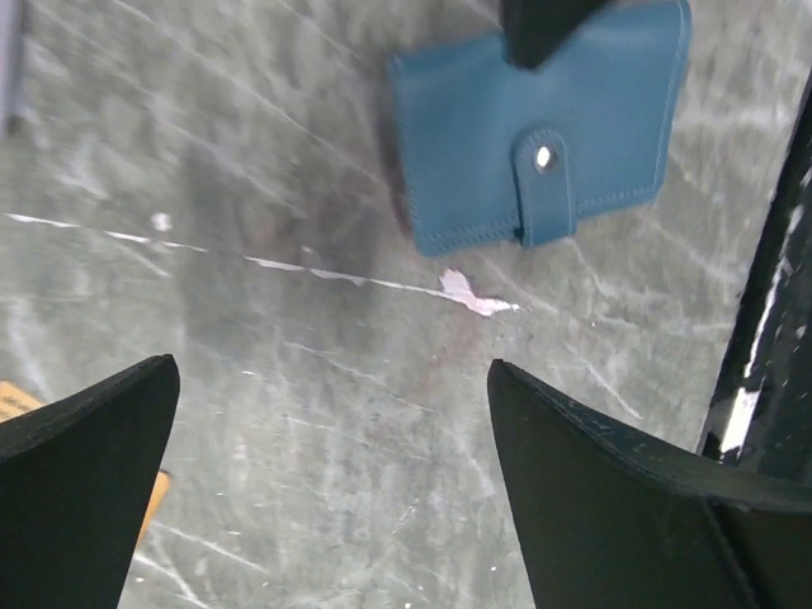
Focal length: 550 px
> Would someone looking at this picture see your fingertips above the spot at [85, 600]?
Yes.
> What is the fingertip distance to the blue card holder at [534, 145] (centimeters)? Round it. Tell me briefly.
12 centimetres away.
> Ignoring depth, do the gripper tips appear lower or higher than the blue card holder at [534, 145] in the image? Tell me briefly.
In the image, the gripper tips appear lower than the blue card holder at [534, 145].
